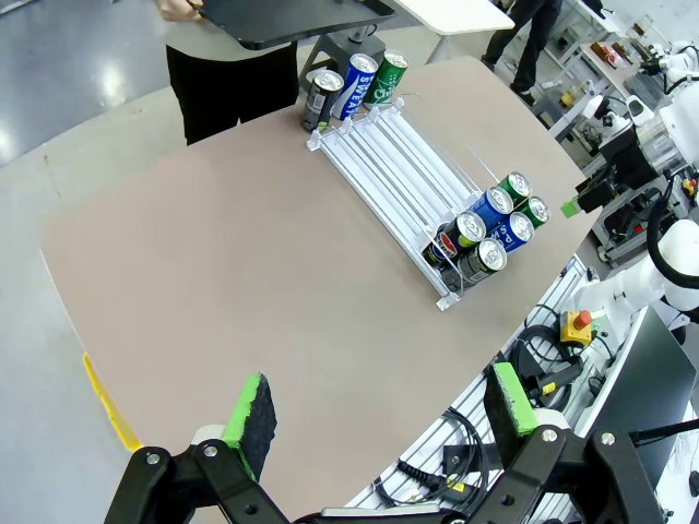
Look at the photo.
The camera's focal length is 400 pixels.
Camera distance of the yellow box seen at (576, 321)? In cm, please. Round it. That's 84cm.
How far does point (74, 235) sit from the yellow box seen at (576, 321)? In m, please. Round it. Roughly 1.04m in a straight line.
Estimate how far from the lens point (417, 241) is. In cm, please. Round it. 67cm from the camera.
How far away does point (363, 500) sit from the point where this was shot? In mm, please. Somewhere near 614mm.
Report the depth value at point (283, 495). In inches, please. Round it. Maybe 18in.
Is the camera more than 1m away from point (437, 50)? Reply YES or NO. YES
